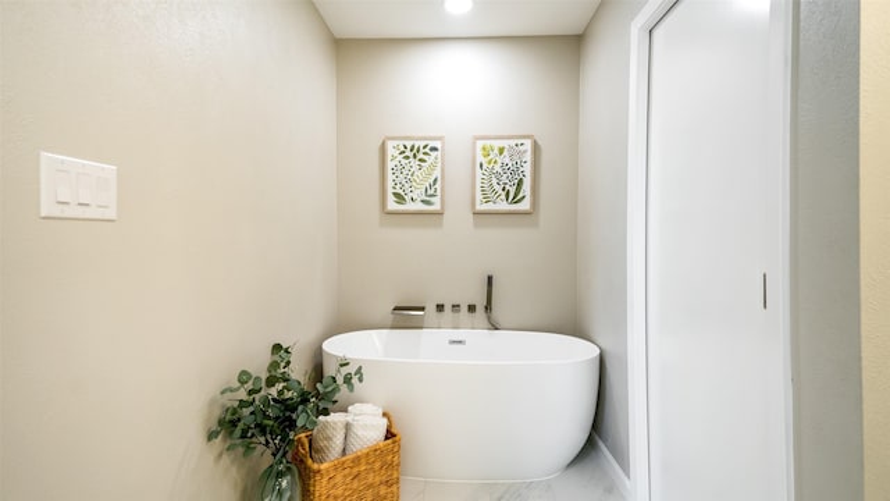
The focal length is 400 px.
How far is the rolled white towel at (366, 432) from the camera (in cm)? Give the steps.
Opposite edges: (345, 434), (386, 434)
Physical span ~ 17.8 cm
Apparent span = 386 - 345 = 41 px
Distance = focal length * physical span / apparent span = 400 * 17.8 / 41 = 173.7 cm
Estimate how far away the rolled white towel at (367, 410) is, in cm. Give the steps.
Opposite edges: (347, 409), (383, 410)
Physical span ~ 17.0 cm
Apparent span = sqrt((383 - 347)**2 + (410 - 409)**2) = 36 px
Distance = focal length * physical span / apparent span = 400 * 17.0 / 36 = 188.9 cm
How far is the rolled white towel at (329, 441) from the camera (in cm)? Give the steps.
Opposite edges: (332, 412), (325, 463)
Physical span ~ 21.8 cm
Apparent span = sqrt((332 - 325)**2 + (463 - 412)**2) = 51 px
Distance = focal length * physical span / apparent span = 400 * 21.8 / 51 = 171.0 cm
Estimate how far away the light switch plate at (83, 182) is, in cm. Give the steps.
Opposite edges: (39, 186), (117, 186)
Physical span ~ 16.8 cm
Apparent span = 117 - 39 = 78 px
Distance = focal length * physical span / apparent span = 400 * 16.8 / 78 = 86.2 cm
